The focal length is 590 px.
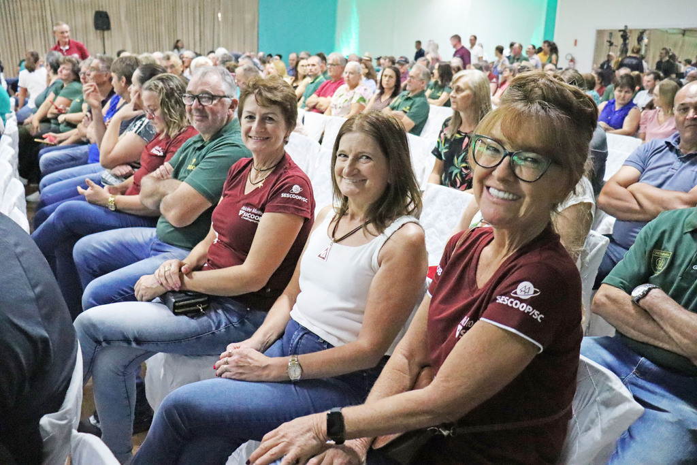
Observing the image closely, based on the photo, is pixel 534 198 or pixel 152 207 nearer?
pixel 534 198

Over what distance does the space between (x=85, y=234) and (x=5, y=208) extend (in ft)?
3.49

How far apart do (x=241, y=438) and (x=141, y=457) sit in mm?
286

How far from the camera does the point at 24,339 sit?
1.09 metres

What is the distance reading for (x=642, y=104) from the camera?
23.7 ft

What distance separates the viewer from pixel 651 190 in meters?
2.52

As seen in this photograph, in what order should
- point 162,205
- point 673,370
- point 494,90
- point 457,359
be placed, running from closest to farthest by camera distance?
point 457,359 < point 673,370 < point 162,205 < point 494,90

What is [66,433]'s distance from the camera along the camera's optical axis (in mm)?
1163

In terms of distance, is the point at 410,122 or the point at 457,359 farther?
the point at 410,122

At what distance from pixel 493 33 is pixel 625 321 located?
1573cm

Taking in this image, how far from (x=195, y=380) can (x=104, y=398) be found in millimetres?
316

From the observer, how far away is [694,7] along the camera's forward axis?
12.6 meters

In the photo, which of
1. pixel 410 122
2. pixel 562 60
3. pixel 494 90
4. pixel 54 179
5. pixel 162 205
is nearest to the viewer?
pixel 162 205

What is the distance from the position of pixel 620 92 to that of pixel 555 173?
18.9 feet

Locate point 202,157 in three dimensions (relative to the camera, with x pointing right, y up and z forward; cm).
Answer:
(-63, 33, 256)

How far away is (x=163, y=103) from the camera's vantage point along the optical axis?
302 cm

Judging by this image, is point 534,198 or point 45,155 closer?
point 534,198

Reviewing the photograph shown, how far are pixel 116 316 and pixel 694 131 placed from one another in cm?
244

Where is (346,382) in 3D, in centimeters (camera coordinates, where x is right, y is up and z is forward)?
(-1, -41, 160)

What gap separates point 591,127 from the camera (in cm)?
119

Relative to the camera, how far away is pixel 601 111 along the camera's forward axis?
6.33 m

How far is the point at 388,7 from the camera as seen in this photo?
1733 centimetres

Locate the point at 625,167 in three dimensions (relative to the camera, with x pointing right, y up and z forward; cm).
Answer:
(129, 30, 275)
